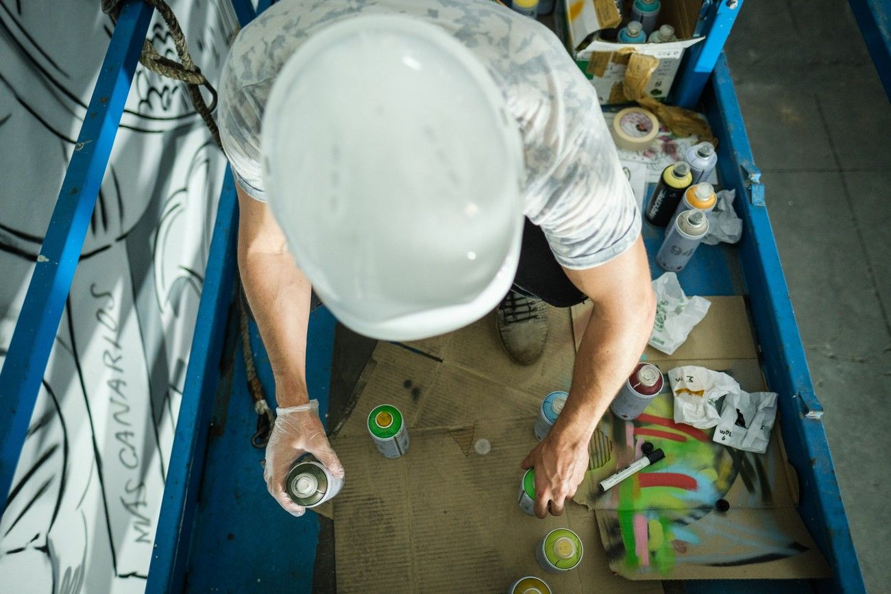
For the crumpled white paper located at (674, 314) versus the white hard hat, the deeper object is the crumpled white paper.
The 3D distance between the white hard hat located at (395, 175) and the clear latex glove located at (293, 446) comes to 1.9 feet.
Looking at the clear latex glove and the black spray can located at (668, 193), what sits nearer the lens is the clear latex glove.
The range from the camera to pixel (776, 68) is 6.1 feet.
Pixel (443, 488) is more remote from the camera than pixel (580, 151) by 1.3 feet.
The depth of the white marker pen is 4.0 feet.
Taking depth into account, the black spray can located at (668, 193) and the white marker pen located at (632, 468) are 1.6 feet apart.
